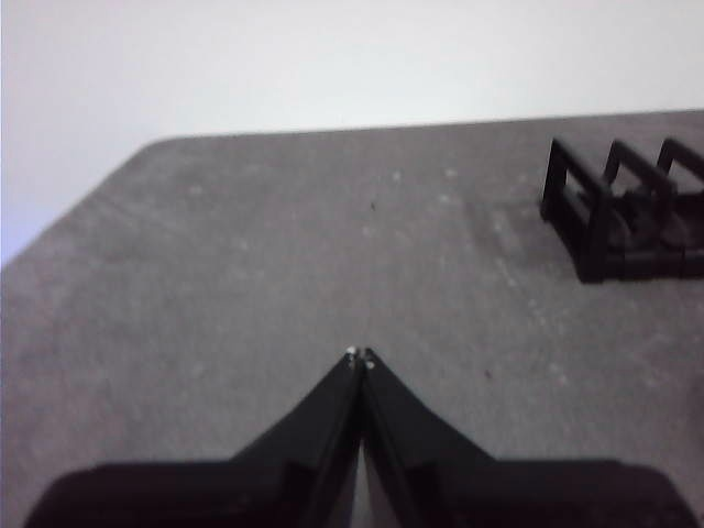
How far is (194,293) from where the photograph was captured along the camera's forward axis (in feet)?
1.35

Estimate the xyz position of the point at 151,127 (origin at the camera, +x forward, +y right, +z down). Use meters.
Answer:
(0.762, -0.317, -0.209)

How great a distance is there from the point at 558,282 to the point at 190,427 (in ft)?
0.94

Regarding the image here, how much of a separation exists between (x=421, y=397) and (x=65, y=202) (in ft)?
2.43

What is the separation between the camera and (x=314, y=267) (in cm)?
43.4

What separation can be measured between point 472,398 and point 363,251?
0.19 m

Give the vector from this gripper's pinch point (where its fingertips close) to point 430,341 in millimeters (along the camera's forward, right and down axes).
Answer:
(213, 49, 26)

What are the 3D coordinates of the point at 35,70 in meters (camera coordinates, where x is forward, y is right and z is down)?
(0.717, -0.465, -0.278)

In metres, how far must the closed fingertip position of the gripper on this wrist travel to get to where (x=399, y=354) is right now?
0.21

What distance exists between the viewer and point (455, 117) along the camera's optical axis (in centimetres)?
76.3

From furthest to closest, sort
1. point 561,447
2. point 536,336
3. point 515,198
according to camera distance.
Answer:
point 515,198 > point 536,336 > point 561,447

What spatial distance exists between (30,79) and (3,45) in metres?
0.05

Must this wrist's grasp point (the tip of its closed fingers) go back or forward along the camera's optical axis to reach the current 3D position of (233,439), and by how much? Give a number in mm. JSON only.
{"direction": "forward", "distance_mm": 153}

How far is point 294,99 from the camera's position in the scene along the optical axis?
74.7cm

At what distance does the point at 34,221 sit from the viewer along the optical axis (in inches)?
32.76

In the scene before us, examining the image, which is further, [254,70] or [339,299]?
[254,70]

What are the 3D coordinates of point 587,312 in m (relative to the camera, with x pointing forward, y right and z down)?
(0.361, 0.164, 0.035)

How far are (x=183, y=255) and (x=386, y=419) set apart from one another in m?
0.41

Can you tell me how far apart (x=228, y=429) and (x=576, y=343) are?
0.755ft

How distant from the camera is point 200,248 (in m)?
0.48

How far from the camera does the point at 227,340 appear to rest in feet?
1.18

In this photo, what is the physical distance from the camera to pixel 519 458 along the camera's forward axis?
0.872 ft

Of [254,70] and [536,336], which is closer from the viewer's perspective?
[536,336]

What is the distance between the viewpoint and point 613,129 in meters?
0.69

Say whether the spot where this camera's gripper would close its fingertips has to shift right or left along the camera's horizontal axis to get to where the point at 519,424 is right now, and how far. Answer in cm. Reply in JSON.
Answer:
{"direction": "right", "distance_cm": 9.0}

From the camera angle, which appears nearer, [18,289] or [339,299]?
[339,299]

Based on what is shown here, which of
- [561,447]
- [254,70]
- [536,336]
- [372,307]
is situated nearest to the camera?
[561,447]
